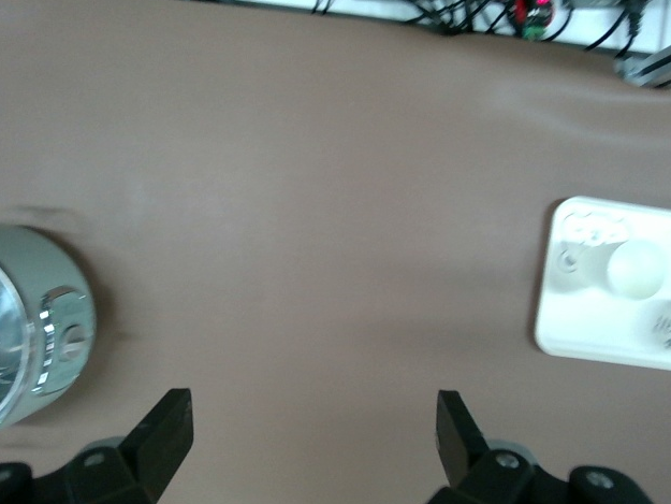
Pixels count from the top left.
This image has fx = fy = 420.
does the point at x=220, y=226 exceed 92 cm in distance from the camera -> No
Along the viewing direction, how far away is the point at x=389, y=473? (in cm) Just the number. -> 57.7
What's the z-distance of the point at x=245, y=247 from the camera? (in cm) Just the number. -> 56.3
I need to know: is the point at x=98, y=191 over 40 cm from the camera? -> Yes
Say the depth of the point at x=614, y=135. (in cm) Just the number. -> 57.6
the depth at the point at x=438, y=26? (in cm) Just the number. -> 56.3
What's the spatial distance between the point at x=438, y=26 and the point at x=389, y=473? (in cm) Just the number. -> 62.1
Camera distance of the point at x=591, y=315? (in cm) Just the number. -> 57.9
